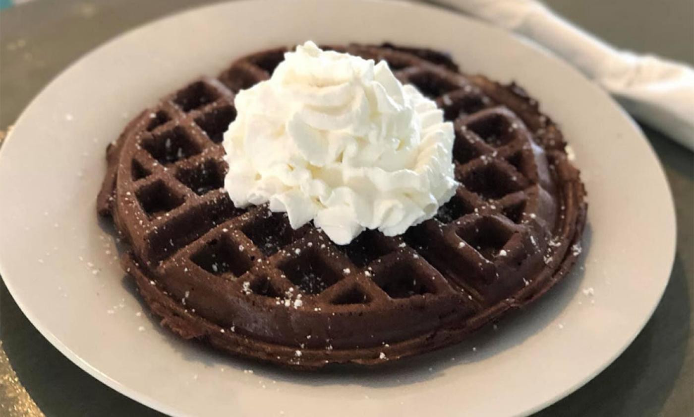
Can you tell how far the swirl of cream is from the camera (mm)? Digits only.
398
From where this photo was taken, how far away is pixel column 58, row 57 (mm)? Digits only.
545
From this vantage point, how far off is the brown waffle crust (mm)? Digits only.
396
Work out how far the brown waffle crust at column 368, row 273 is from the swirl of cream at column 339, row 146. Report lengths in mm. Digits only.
48
